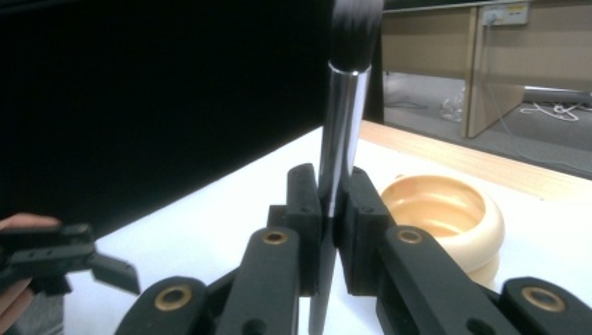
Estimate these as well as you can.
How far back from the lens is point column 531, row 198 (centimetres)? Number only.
35.0

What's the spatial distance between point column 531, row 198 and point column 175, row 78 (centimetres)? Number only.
91.3

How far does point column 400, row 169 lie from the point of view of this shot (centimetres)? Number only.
45.5

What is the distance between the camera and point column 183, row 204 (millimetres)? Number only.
488

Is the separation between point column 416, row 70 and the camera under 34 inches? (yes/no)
No.

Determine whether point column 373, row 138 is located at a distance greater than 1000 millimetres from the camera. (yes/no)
No.

